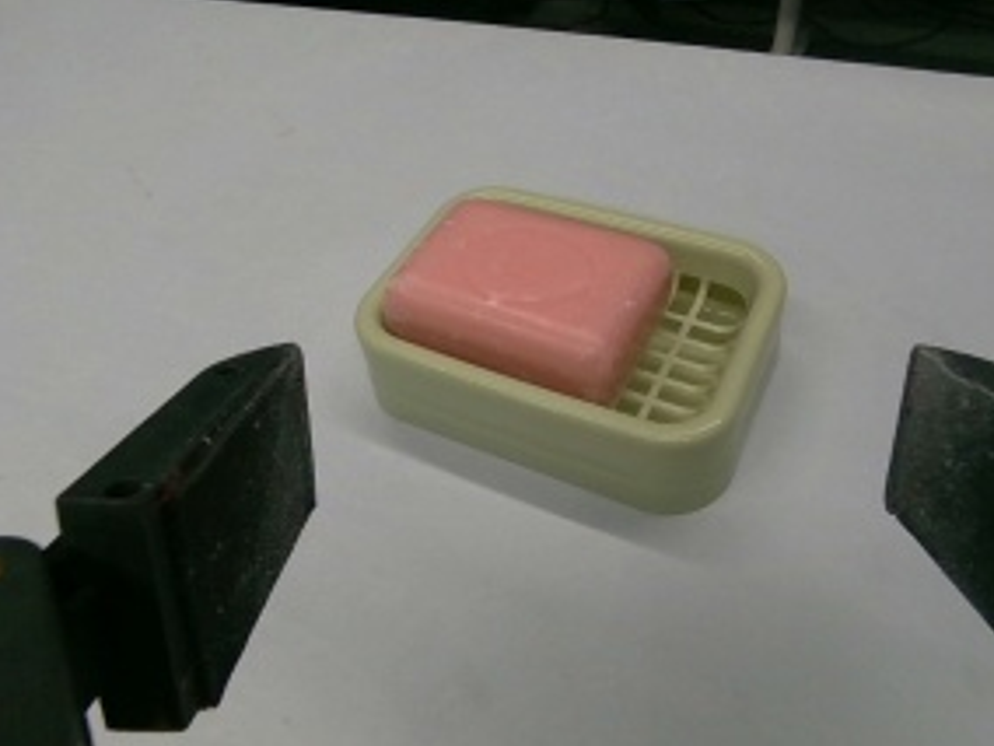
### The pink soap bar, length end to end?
About 0.076 m

